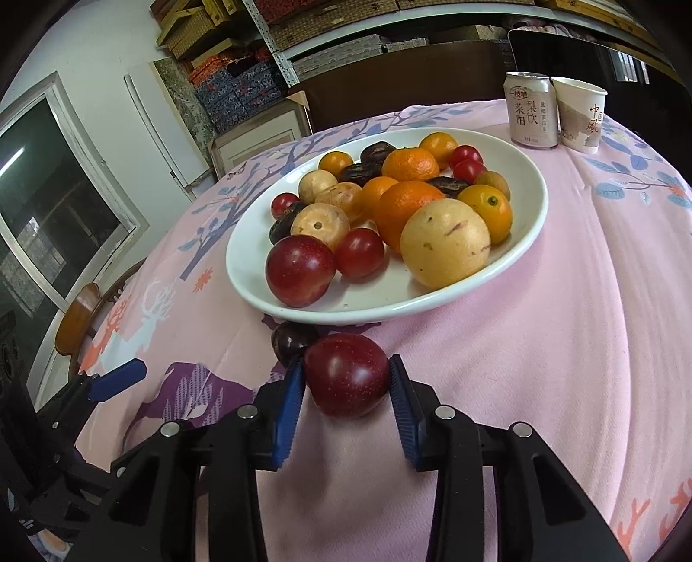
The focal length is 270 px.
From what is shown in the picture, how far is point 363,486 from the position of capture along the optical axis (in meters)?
0.096

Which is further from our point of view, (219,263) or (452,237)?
(219,263)

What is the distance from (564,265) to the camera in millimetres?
123

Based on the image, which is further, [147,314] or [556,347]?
[147,314]

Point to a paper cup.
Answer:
(580, 115)

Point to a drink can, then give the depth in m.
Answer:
(530, 110), 0.183 m

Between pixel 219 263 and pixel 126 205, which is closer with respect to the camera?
pixel 219 263

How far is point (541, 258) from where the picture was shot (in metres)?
0.133

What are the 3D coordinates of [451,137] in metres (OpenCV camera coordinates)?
(0.095, -0.145, 0.201)

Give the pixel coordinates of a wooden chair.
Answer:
[82, 320]

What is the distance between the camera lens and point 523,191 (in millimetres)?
146

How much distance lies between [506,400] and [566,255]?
103 mm

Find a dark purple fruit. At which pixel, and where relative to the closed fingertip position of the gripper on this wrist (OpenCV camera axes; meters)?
(288, 342), offset (-0.032, -0.012, 0.004)

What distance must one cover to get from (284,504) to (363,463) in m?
0.047

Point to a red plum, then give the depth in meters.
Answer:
(346,383), 0.100 meters

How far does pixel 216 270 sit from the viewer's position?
0.858ft

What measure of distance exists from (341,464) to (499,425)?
7.4 centimetres

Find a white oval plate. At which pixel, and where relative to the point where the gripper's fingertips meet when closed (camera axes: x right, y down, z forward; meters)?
(242, 277), offset (-0.073, -0.049, 0.044)

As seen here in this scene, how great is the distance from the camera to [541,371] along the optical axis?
97 millimetres

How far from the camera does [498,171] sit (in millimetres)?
178

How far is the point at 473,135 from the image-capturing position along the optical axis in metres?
0.203

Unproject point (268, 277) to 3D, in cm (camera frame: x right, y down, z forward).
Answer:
(-4.4, -1.0, 14.4)

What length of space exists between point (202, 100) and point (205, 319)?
1584 mm
